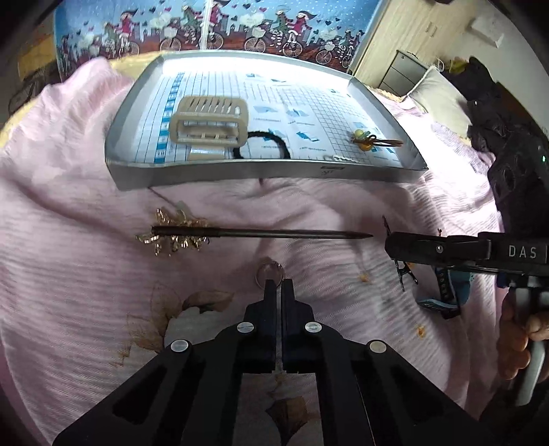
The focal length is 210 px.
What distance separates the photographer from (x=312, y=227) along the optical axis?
15.8 centimetres

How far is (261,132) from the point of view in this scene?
7.78 inches

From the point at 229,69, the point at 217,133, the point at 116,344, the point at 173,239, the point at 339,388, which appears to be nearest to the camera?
the point at 339,388

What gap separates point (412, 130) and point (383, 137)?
9.1cm

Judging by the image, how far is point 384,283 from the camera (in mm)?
146

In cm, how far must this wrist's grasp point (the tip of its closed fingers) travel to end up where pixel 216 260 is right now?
4.2

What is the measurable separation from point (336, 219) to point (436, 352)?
0.474ft

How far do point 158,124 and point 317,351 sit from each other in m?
0.23

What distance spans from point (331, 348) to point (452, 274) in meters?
0.17

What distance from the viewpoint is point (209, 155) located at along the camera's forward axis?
16.2 centimetres

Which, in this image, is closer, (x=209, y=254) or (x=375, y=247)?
(x=209, y=254)

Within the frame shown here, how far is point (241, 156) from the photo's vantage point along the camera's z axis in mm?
177

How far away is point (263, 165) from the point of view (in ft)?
0.50

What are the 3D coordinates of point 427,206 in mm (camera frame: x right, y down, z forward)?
(197, -32, 220)

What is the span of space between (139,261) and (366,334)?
0.15m

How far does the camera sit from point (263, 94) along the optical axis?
234 mm

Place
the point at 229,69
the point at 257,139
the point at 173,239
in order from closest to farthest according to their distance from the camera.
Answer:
the point at 173,239, the point at 257,139, the point at 229,69

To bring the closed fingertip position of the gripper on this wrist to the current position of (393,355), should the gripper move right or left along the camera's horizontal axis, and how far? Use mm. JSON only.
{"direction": "right", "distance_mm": 42}

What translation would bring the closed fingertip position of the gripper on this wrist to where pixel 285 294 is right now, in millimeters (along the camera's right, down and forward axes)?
(5, -3, -28)

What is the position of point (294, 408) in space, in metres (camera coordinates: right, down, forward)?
(0.009, 0.087, 0.077)

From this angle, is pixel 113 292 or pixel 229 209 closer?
pixel 113 292

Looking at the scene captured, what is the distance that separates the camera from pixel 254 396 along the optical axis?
0.256 feet

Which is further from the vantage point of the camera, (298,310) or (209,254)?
(209,254)

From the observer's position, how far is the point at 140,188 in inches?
5.51

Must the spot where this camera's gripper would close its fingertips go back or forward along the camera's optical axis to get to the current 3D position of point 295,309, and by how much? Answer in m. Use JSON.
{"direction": "back", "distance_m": 0.040}

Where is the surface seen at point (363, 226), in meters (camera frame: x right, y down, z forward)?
(0.078, -0.004, 0.176)

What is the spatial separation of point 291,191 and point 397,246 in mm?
90
